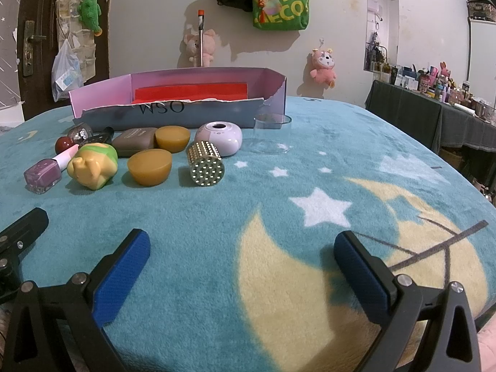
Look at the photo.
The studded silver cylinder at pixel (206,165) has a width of 24 millimeters.
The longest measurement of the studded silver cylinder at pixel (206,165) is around 37 millimeters.
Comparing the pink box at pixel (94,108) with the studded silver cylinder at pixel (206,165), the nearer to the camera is the studded silver cylinder.
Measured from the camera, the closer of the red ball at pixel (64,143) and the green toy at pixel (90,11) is the red ball.
